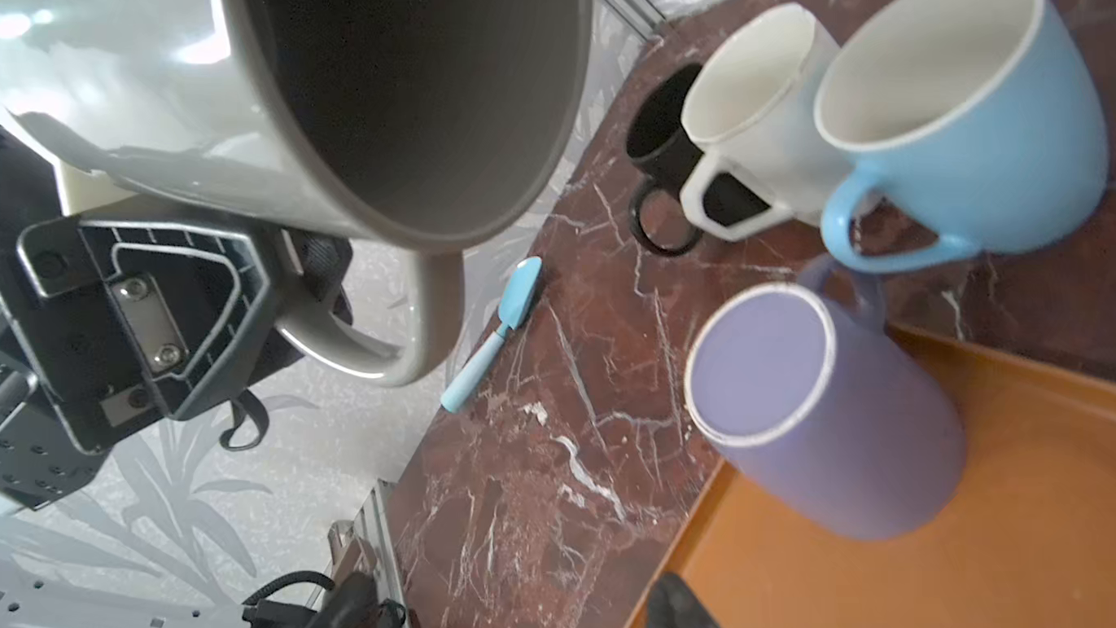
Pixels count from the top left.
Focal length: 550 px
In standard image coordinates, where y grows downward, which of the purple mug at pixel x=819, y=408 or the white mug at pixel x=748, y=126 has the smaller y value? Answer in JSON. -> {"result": "the white mug"}
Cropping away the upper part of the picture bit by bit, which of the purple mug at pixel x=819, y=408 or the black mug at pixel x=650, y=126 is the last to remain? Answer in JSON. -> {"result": "the purple mug"}
